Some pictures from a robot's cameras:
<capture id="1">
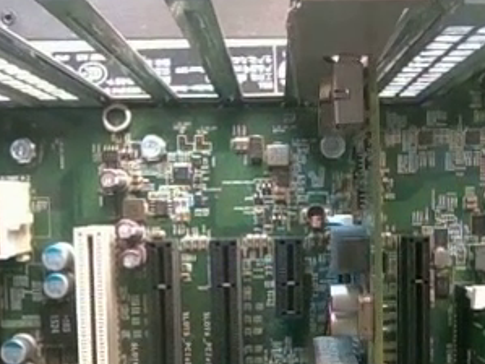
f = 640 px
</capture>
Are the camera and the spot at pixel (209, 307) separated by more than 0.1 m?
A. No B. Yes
B. Yes
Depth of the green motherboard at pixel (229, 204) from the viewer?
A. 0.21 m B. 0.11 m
A. 0.21 m
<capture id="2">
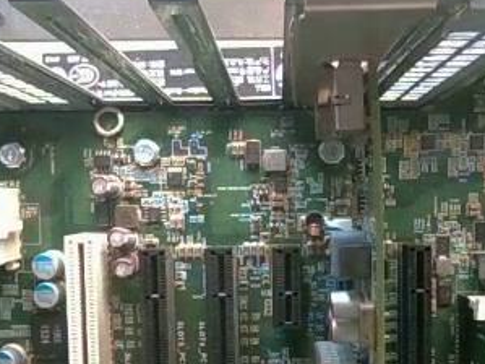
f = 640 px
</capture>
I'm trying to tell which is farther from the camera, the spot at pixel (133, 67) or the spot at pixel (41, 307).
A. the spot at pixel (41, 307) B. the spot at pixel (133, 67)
A. the spot at pixel (41, 307)
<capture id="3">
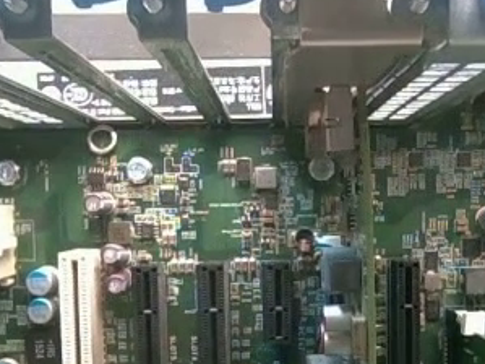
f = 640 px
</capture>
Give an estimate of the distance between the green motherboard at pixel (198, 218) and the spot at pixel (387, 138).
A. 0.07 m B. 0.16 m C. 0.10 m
A. 0.07 m
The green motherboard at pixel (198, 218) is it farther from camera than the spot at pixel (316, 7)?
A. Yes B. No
A. Yes
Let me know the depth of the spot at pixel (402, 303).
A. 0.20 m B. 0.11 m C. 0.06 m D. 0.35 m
A. 0.20 m
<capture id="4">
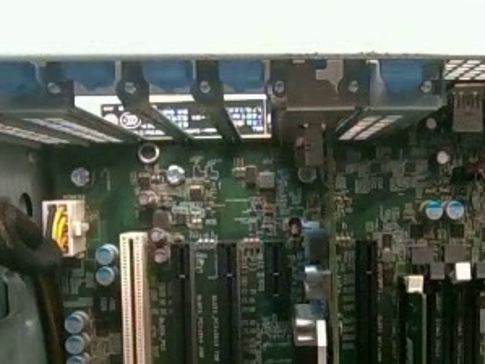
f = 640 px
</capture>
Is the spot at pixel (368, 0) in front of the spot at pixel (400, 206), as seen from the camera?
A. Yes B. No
A. Yes
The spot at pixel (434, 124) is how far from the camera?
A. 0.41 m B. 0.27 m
B. 0.27 m
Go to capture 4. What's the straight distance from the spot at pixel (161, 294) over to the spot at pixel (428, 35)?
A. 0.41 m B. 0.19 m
B. 0.19 m
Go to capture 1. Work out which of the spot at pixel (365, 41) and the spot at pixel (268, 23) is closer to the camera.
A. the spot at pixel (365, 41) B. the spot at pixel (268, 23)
A. the spot at pixel (365, 41)
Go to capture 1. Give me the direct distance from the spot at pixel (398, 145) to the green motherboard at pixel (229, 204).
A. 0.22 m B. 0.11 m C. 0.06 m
C. 0.06 m
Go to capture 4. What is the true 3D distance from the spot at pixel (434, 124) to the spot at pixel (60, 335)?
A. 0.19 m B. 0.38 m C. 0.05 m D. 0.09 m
A. 0.19 m
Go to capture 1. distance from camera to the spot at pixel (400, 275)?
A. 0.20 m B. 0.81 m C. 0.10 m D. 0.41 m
A. 0.20 m
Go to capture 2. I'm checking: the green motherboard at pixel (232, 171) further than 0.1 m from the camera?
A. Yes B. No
A. Yes
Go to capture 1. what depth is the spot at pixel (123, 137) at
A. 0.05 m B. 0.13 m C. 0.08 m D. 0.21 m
D. 0.21 m
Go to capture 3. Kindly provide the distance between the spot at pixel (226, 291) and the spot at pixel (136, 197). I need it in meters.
0.04 m.
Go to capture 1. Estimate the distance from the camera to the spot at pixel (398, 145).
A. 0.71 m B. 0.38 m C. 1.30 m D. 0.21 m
D. 0.21 m
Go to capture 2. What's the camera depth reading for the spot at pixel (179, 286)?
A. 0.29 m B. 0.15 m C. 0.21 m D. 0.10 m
C. 0.21 m
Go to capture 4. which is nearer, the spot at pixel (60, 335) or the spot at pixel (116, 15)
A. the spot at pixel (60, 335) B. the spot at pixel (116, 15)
B. the spot at pixel (116, 15)
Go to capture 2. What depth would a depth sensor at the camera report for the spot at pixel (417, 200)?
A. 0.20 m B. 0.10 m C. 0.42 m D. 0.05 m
A. 0.20 m
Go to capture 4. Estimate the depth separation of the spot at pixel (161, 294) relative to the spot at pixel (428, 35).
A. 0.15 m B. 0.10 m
A. 0.15 m
